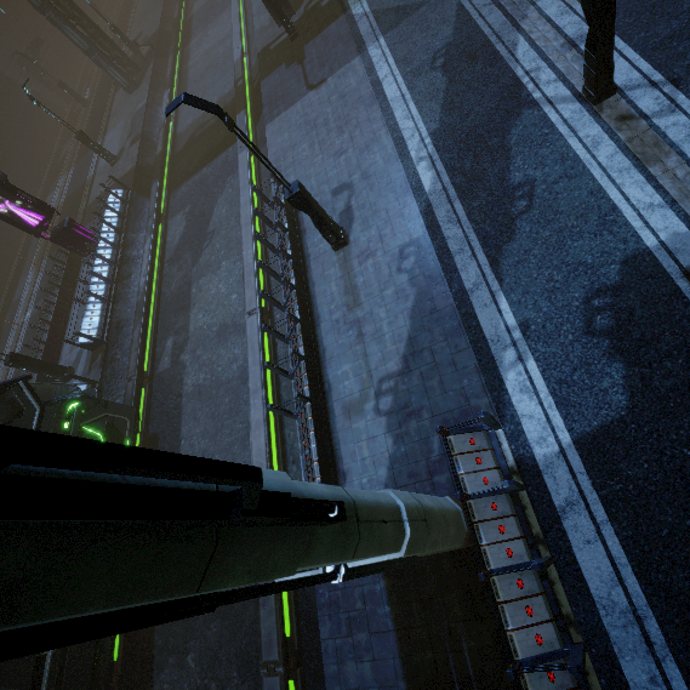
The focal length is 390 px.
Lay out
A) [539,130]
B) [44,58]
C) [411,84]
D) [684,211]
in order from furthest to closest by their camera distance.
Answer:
[44,58]
[411,84]
[539,130]
[684,211]

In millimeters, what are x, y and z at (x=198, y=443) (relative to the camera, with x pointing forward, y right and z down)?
(13932, -5225, 3495)

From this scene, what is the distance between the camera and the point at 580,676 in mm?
5873

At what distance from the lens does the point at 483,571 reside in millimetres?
6144

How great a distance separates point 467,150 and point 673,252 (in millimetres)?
5923

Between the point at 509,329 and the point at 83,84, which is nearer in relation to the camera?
the point at 509,329

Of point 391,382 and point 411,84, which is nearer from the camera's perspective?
point 391,382

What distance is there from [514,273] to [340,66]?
13076 millimetres

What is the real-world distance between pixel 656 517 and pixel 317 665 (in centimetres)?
774

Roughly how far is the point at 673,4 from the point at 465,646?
49.5 ft

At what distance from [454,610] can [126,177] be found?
27.9 meters

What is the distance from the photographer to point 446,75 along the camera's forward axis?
12.6m

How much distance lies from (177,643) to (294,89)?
2128 centimetres

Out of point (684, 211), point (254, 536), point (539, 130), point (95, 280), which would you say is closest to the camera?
point (254, 536)

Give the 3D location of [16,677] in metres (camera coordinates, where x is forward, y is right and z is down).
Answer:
(9.10, -7.58, 7.66)

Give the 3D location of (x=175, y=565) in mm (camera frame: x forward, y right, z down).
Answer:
(2050, -888, 1154)

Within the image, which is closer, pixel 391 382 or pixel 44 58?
pixel 391 382

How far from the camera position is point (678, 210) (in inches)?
301

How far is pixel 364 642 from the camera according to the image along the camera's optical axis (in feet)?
25.5

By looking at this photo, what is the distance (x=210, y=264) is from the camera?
17807 millimetres

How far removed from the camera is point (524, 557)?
21.7ft

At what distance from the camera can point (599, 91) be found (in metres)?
9.12

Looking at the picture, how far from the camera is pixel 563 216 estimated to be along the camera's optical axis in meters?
8.81
